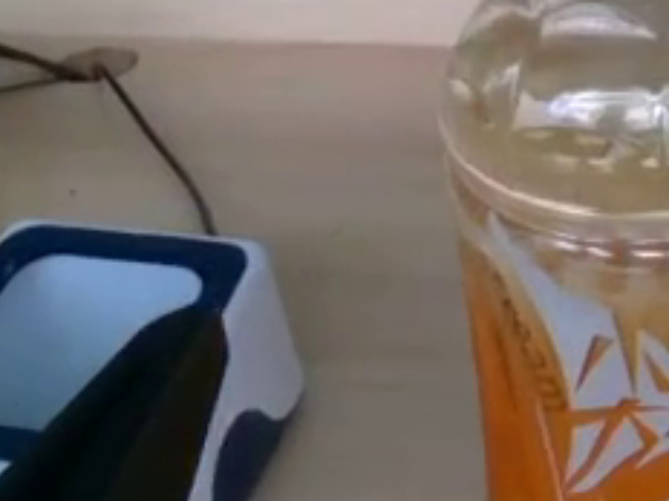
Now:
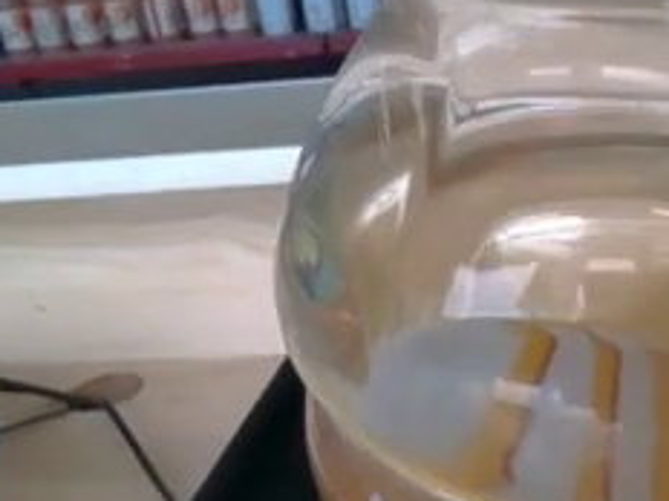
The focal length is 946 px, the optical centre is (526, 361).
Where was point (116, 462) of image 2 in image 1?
[115, 132]
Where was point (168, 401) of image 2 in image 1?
[166, 77]
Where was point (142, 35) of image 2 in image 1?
out of view
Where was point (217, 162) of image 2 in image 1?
out of view
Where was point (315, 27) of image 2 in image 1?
out of view
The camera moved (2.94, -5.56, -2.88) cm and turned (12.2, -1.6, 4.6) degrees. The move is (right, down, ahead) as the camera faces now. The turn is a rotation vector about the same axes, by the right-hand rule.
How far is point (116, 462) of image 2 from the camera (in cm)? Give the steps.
In image 1: (115, 132)
Lens distortion: small
Corrected for the turn = (115, 132) rotated by (-12.2, 1.6, -4.6) degrees = (147, 370)
Parallax in y = 370 - 462 = -92 px
Pixels from centre = 370 - 361 = 9 px
Depth = (focal length * move down - pixels from centre * move ahead) / parallax = (946 * (-5.56) - 9 * (-2.88)) / (-92) = (-5259.76 - (-25.92)) / (-92) = -5233.84 / (-92) = 56.9 cm
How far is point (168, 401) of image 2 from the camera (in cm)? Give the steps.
In image 1: (166, 77)
Lens distortion: small
Corrected for the turn = (166, 77) rotated by (-12.2, 1.6, -4.6) degrees = (196, 315)
Parallax in y = 315 - 401 = -86 px
Pixels from centre = 315 - 361 = -46 px
Depth = (focal length * move down - pixels from centre * move ahead) / parallax = (946 * (-5.56) - (-46) * (-2.88)) / (-86) = (-5259.76 - 132.48) / (-86) = -5392.24 / (-86) = 62.7 cm
